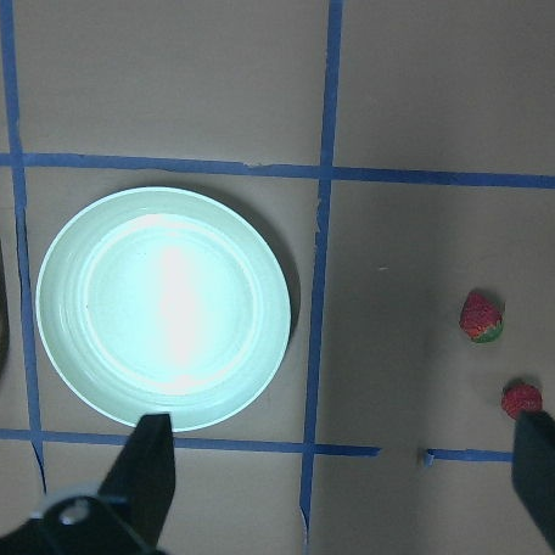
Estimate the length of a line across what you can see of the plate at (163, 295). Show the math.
Physical span ≈ 19.7 cm
Opposite edges: (37, 292), (288, 323)
Apparent span = √((288 − 37)² + (323 − 292)²) = 253 px
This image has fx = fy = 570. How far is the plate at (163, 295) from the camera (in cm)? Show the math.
Distance from the camera = focal length × physical span / apparent span = 570 × 19.7 / 253 = 44.4 cm
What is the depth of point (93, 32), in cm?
41.4
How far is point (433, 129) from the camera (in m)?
0.43
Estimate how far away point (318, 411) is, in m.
0.49
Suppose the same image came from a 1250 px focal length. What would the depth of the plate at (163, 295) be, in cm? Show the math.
Distance from the camera = focal length × physical span / apparent span = 1250 × 19.7 / 253 = 97.3 cm
